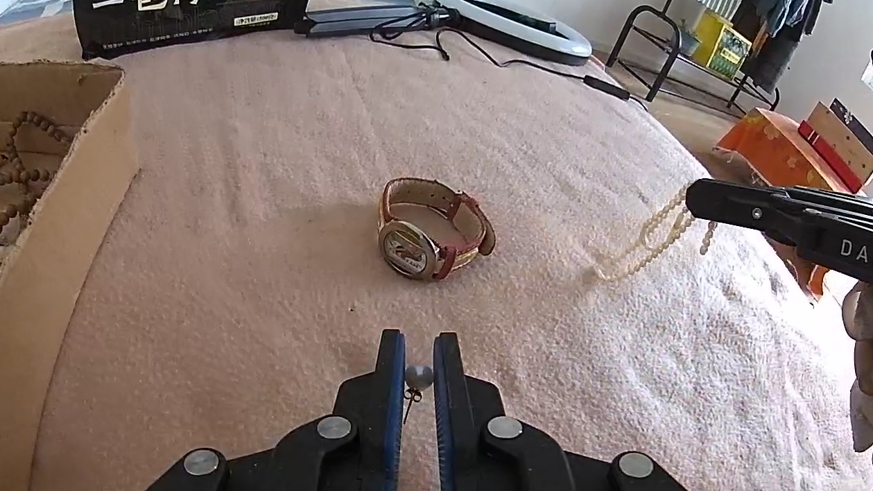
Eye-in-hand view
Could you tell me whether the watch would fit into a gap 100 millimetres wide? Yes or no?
yes
